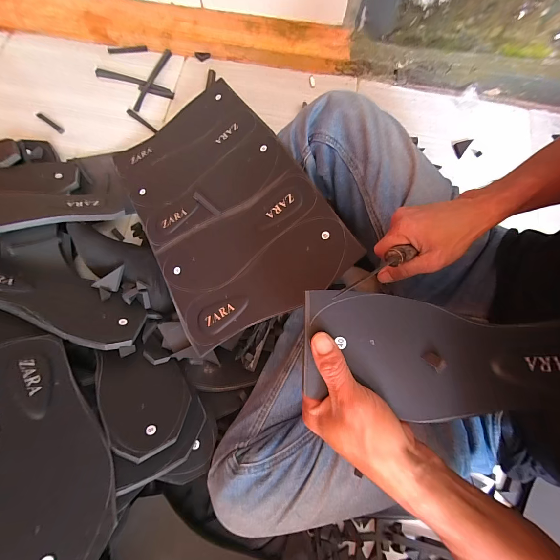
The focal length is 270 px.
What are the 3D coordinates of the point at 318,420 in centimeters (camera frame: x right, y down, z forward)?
(3.1, 11.3, 21.9)

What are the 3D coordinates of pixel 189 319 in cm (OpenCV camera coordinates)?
(-13.0, 5.6, 39.3)

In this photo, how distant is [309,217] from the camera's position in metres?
0.38

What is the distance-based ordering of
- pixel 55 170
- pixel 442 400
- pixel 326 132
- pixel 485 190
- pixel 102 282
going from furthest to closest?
1. pixel 55 170
2. pixel 102 282
3. pixel 326 132
4. pixel 485 190
5. pixel 442 400

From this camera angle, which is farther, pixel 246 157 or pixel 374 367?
pixel 246 157

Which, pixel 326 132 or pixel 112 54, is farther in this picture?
pixel 112 54

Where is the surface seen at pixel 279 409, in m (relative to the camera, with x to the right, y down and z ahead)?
(-0.001, 0.167, 0.353)

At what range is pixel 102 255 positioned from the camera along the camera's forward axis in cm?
42.8

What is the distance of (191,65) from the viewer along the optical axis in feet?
2.04

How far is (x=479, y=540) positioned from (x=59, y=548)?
0.33m

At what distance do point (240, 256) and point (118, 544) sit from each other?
374 millimetres

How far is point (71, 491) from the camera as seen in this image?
26.2cm

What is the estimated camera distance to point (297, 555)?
38.3 centimetres

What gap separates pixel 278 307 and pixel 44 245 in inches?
15.33

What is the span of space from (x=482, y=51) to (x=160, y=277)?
31.73 inches

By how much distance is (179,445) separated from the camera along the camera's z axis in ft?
1.10

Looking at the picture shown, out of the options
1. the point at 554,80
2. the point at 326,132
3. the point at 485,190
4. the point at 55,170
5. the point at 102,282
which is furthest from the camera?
the point at 554,80

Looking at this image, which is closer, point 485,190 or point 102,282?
point 485,190

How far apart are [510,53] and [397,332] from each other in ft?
2.45

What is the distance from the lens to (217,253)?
0.41 metres

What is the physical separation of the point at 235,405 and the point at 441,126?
0.69m

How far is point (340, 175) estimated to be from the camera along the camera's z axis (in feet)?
1.33

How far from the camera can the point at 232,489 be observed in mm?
295
